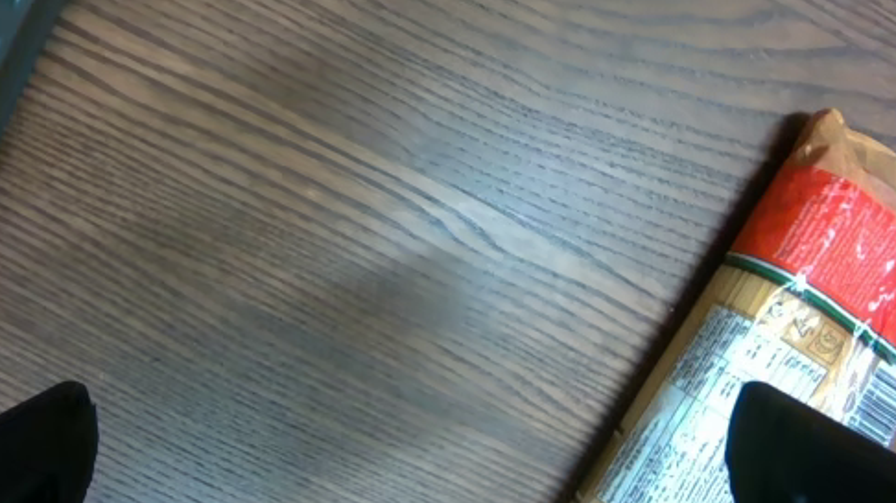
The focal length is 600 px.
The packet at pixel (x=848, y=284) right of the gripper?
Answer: Yes.
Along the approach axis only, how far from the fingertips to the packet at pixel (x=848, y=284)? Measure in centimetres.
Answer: The forward offset of the packet at pixel (x=848, y=284) from the gripper's fingertips along the approach axis is 10.1 cm.
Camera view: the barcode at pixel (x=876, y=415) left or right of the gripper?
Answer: The lateral correction needed for the barcode at pixel (x=876, y=415) is to the right.
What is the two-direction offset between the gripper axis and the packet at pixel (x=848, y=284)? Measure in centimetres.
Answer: In the gripper frame, pointing the fingers straight at the packet at pixel (x=848, y=284) calls for a shift of 15.4 cm right and 4.3 cm down.
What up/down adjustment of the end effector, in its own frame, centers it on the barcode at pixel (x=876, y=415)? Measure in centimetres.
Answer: In gripper coordinates, the vertical correction needed to align with the barcode at pixel (x=876, y=415) is 8.5 cm down.
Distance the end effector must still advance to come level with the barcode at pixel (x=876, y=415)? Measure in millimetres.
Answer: In the pointing direction, the distance still to close between the jaws and the barcode at pixel (x=876, y=415) is 83 mm.
